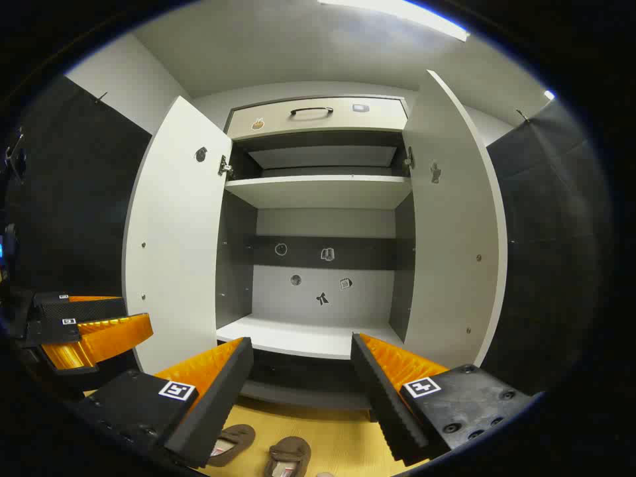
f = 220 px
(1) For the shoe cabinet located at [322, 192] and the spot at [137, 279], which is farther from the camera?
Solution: The shoe cabinet located at [322, 192]
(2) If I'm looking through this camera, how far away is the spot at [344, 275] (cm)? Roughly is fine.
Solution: 70 centimetres
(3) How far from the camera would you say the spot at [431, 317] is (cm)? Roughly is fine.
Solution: 30 centimetres
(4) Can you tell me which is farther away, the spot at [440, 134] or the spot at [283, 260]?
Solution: The spot at [283, 260]
